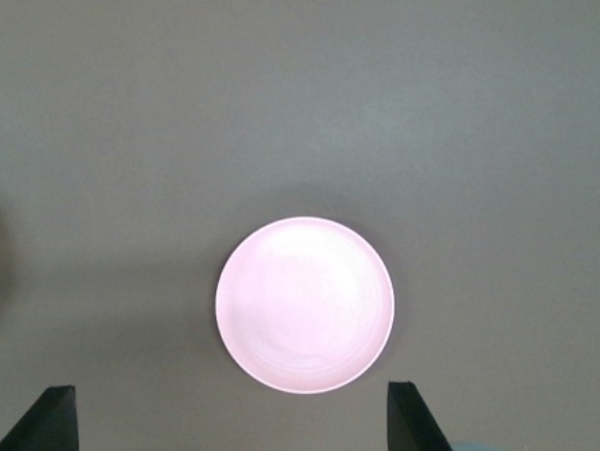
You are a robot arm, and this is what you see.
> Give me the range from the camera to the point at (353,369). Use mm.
~597 millimeters.
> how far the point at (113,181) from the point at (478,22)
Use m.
~0.448 meters.
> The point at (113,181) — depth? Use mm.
~592 millimeters.
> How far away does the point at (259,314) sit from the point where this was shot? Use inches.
~23.6 inches.
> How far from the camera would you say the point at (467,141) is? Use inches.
~23.5 inches.
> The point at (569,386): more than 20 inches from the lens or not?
Yes.
